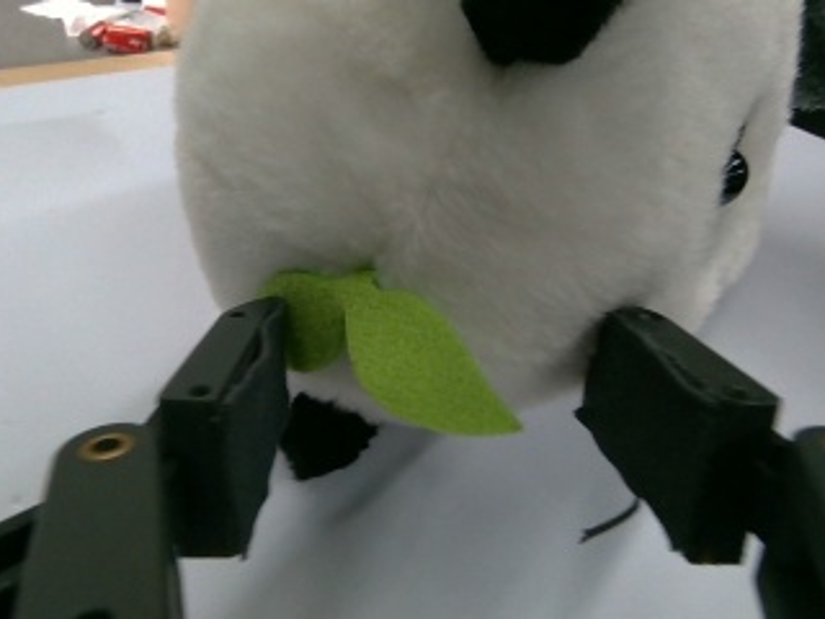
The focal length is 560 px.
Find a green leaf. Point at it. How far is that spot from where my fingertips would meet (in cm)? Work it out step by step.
Where the fingertips would meet: at (437, 347), depth ~ 11.4 cm
Green leaf: at (411, 354), depth ~ 11.0 cm
Ahead = object depth - fingertip depth = 11.0 - 11.4 = -0.4 cm
Right of the fingertips ~ -0.5 cm
Down from the fingertips ~ 0.1 cm
Distance = sqrt(ahead**2 + right**2 + down**2) = sqrt((-0.4)**2 + (-0.5)**2 + 0.1**2) = 0.6 cm
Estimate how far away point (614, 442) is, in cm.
8.7
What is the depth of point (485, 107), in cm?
9.8
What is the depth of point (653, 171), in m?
0.101
